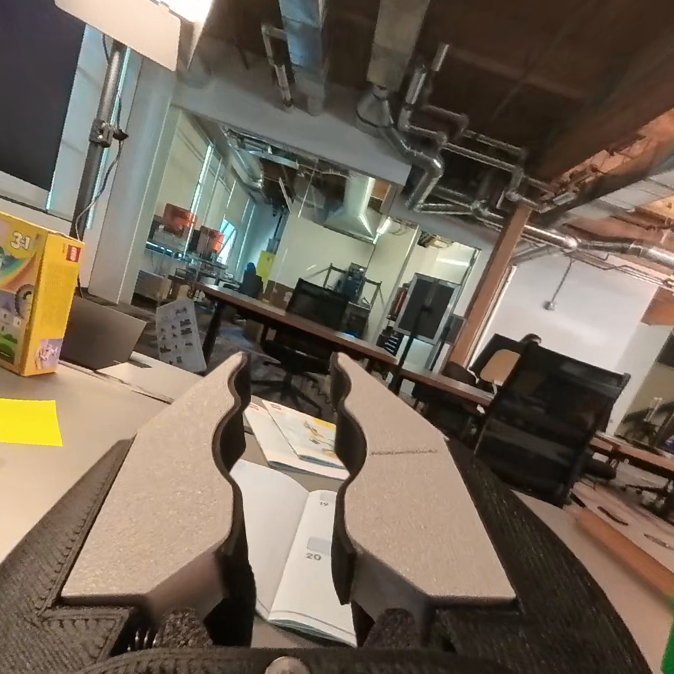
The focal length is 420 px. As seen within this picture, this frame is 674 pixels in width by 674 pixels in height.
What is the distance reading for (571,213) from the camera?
193.28 inches

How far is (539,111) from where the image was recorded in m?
4.808

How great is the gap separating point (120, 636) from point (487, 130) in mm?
5738

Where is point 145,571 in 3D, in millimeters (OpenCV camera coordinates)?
(-31, 38, 59)

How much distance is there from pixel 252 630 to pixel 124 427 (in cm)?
23.6

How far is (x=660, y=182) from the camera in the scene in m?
3.763

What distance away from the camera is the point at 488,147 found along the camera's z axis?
5.208 m

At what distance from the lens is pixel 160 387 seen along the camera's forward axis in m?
0.500

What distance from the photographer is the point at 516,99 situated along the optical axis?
15.474 ft

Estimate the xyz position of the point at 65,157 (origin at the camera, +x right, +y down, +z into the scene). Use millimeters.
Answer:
(-2795, -1784, 4261)

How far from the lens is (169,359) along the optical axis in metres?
2.417

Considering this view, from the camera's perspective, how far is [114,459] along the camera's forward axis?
82 millimetres

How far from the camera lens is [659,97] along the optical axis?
10.975 feet

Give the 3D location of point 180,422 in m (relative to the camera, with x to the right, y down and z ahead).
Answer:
(-0.038, 0.021, 0.095)

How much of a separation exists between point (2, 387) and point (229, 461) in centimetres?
36.3

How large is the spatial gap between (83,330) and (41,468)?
1.119 ft

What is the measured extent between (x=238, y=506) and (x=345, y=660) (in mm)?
33
